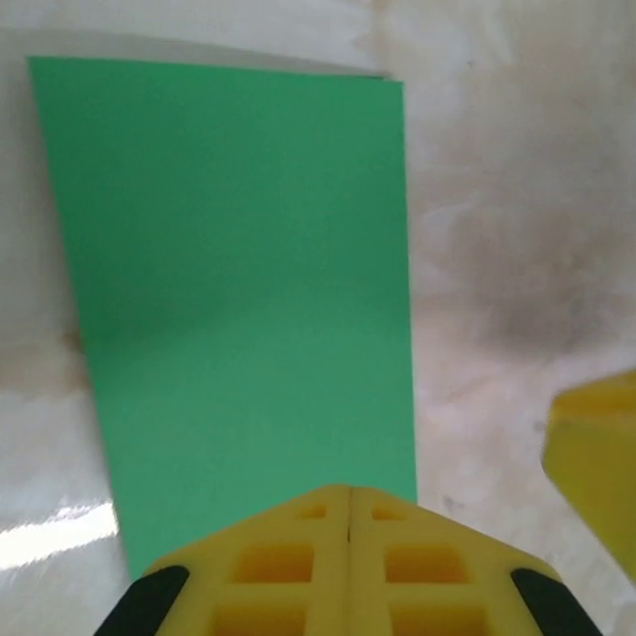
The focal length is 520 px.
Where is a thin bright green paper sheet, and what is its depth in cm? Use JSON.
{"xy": [229, 199], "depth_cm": 13.4}
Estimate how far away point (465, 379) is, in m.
0.192
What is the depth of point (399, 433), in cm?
17.9
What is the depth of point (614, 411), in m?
0.116
